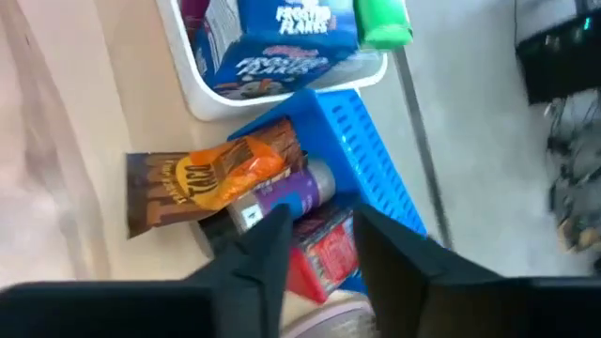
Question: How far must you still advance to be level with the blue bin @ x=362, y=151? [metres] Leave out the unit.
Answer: 0.093

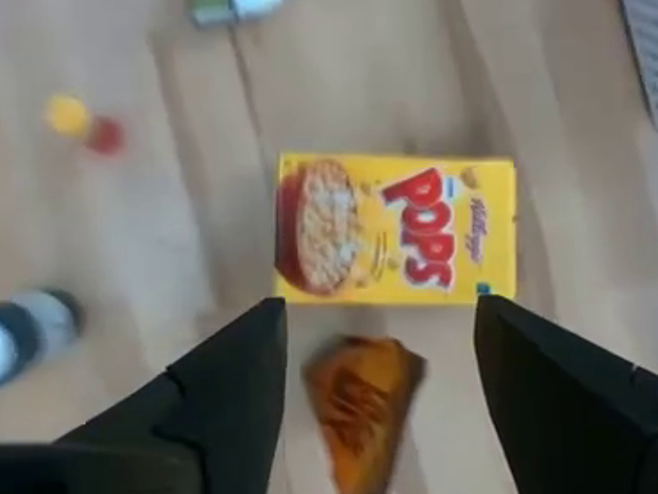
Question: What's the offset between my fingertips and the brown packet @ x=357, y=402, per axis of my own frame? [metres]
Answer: left: 0.003, then down: 0.105, then forward: 0.114

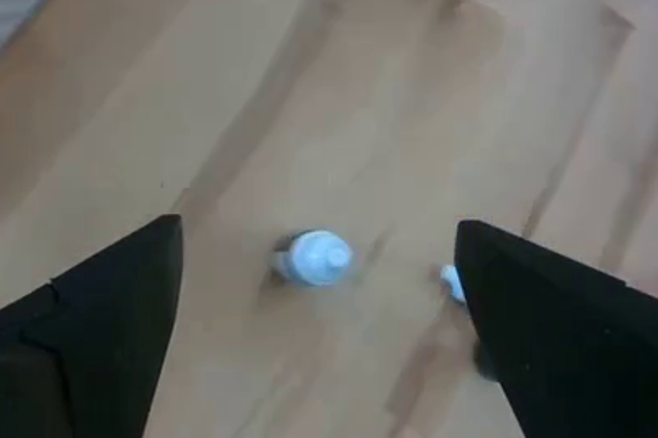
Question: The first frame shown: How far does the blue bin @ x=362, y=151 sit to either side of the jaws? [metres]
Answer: right: 0.030

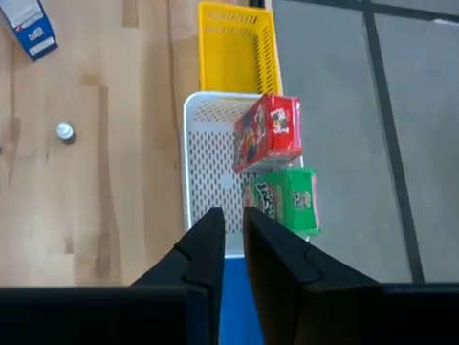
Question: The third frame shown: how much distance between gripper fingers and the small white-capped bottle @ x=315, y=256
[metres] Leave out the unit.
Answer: 0.058

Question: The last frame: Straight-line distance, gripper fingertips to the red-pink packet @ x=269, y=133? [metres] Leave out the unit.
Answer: 0.248

